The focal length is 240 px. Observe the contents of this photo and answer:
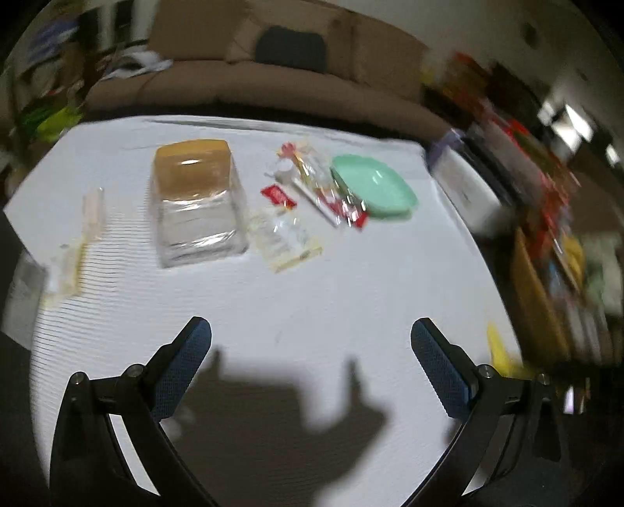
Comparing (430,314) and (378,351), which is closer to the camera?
(378,351)

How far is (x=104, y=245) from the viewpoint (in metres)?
0.186

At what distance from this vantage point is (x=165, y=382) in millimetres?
63

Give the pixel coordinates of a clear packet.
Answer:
[285,242]

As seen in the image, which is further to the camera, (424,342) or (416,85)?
(416,85)

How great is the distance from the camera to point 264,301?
0.206 metres

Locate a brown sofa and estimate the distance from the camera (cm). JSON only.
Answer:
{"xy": [273, 78], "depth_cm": 77.3}

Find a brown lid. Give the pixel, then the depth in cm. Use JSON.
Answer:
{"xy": [194, 174], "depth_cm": 23.8}

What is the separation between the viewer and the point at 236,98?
0.737 metres

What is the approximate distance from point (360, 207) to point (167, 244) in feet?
0.789

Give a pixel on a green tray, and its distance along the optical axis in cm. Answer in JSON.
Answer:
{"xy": [374, 187], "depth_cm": 36.2}

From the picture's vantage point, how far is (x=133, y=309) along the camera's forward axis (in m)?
0.163

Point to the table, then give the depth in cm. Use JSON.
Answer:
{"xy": [312, 293], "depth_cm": 22.3}

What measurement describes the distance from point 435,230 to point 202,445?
0.394 m

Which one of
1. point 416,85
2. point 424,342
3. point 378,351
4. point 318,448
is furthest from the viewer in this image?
point 416,85

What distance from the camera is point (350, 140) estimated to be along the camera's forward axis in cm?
44.0

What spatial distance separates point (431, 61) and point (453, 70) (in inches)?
8.15

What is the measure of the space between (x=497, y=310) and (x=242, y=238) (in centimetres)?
36.5

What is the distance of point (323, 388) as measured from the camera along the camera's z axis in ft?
0.556

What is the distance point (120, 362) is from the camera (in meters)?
0.132

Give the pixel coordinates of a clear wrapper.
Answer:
[65, 274]

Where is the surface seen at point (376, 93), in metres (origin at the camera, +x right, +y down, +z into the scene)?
(0.351, -0.837, 1.042)

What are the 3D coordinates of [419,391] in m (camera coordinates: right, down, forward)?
(0.102, 0.130, 0.181)
